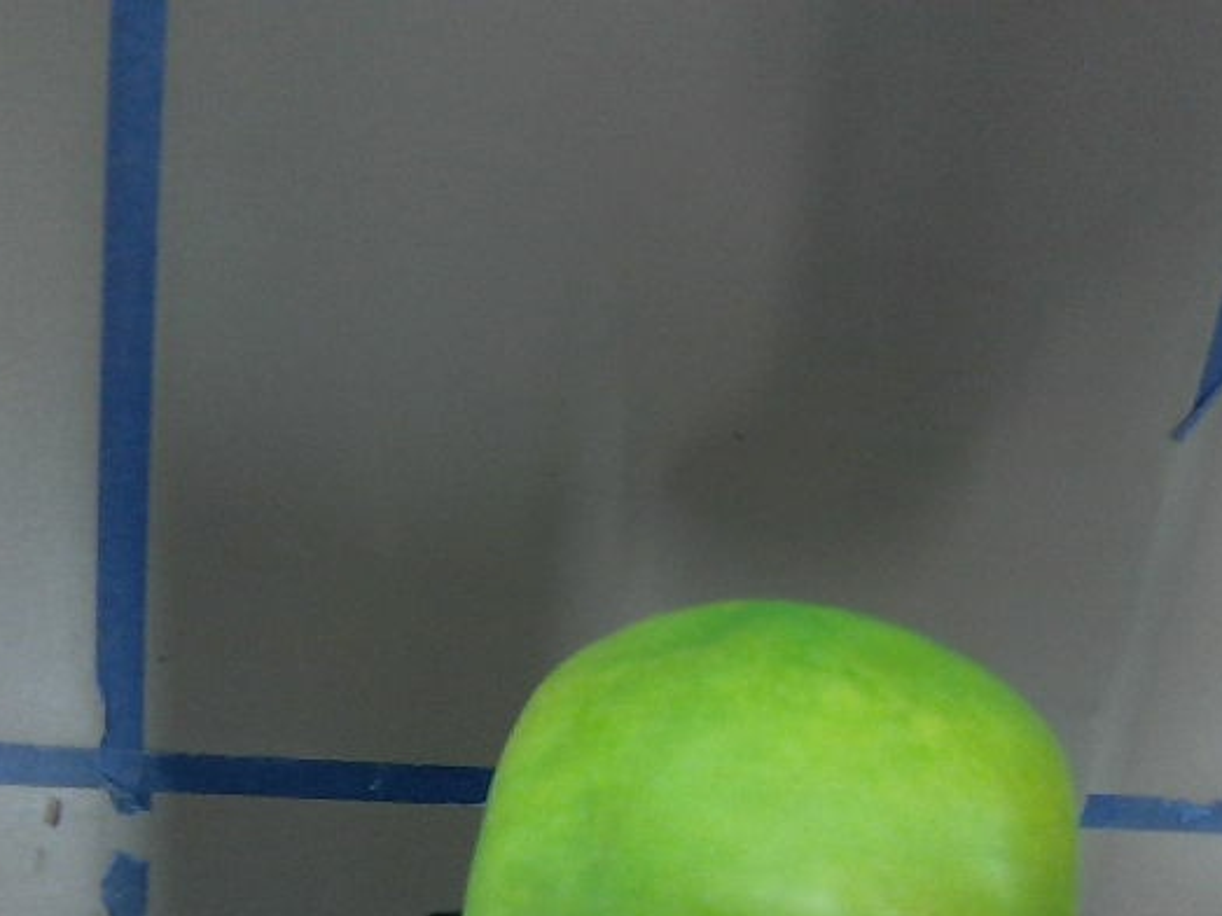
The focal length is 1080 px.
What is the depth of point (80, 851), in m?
0.25
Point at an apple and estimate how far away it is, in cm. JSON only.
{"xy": [772, 889], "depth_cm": 13.8}
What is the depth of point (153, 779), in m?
0.25
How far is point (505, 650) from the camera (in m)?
0.25
